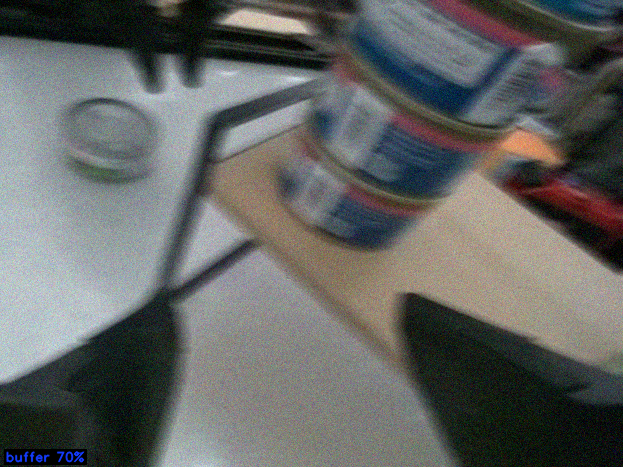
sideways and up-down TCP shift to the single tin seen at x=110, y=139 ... 15 centimetres left; 0 centimetres up
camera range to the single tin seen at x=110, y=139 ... 40 centimetres
